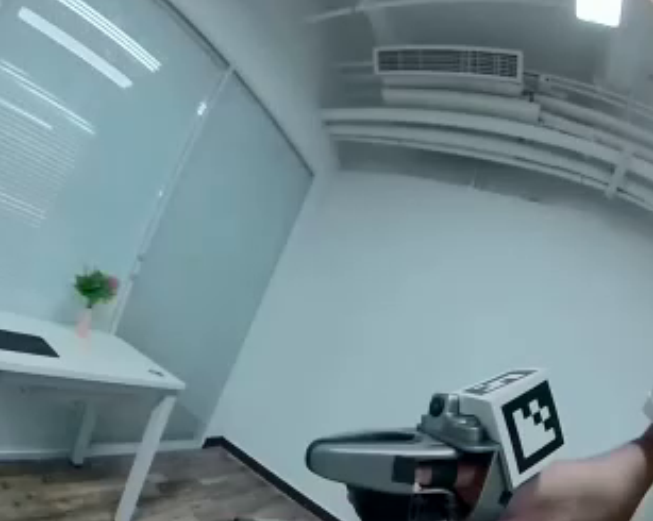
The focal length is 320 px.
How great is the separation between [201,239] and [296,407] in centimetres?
134.9

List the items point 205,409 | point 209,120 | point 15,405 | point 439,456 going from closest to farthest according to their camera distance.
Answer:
point 439,456 → point 15,405 → point 209,120 → point 205,409

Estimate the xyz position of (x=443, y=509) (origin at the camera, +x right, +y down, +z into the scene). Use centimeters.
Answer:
(10.2, 18.0, 20.2)

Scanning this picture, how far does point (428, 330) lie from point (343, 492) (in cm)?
125.6

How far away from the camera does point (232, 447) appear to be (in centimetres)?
218.6

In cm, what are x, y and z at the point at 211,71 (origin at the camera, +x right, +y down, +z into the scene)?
(-58.5, -112.0, 175.0)

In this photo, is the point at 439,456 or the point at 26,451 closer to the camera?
the point at 439,456

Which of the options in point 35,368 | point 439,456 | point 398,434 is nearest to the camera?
point 439,456

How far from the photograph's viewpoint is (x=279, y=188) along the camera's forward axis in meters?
2.469

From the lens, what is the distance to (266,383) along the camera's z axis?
2262 millimetres

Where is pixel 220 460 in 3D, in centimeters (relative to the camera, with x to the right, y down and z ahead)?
(-77.7, 154.2, 207.0)

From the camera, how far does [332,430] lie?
204.5cm

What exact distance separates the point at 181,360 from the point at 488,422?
201.9 cm

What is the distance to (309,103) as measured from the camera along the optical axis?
257.1cm

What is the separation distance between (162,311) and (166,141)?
37.13 inches

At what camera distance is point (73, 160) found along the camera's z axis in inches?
45.25

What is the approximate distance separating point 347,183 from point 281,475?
2388mm

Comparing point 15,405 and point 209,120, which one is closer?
point 15,405

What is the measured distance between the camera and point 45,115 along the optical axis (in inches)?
39.98

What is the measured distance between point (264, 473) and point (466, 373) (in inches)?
63.98

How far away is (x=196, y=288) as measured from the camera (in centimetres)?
189.3

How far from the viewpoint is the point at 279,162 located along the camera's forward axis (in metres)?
2.427

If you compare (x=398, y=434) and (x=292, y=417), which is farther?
(x=292, y=417)
